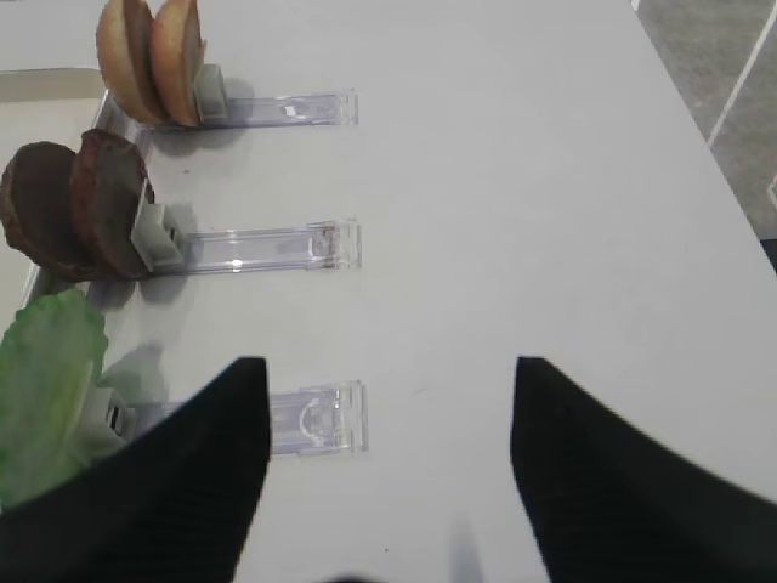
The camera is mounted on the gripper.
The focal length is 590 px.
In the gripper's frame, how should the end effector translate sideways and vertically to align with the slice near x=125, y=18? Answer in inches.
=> left 6.3, up 3.1
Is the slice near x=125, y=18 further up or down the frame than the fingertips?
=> up
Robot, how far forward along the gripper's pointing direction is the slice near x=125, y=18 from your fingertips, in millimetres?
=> 291
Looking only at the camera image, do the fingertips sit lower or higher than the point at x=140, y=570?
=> higher
